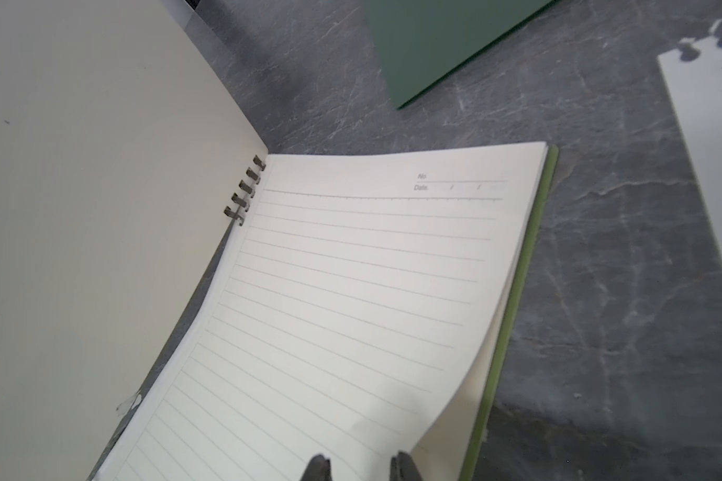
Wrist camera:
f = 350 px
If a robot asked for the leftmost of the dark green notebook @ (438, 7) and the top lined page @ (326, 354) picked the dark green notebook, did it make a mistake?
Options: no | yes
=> yes
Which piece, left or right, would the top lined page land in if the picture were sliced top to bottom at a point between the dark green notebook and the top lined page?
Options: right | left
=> left
